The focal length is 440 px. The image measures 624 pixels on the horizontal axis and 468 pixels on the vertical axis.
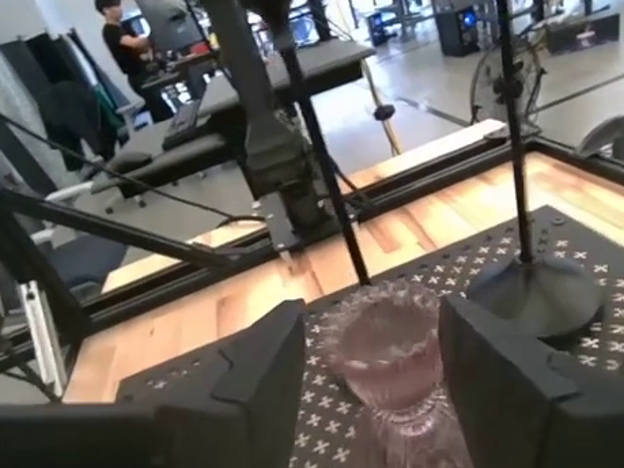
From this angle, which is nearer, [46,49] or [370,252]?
[370,252]

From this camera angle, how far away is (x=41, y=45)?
404.5cm

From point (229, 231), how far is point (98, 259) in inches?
57.31

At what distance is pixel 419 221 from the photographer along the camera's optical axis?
1.978 ft

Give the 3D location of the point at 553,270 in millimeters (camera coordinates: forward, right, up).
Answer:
(238, 135, -20)

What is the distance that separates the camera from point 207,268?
648mm

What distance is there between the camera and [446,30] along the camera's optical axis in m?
4.664

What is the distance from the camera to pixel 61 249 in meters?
2.231

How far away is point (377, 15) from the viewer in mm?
5362

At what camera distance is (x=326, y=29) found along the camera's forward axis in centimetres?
146.1

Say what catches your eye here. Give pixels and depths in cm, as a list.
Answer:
- cup (382, 357): 12.8 cm

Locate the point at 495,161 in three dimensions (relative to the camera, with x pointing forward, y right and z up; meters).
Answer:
(0.662, 0.282, 0.111)

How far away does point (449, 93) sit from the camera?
3806mm

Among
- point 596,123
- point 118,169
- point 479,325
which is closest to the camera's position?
point 479,325

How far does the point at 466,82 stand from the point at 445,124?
923mm

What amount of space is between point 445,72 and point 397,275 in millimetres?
4586

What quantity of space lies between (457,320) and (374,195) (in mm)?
610

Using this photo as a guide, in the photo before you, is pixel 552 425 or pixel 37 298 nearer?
pixel 552 425
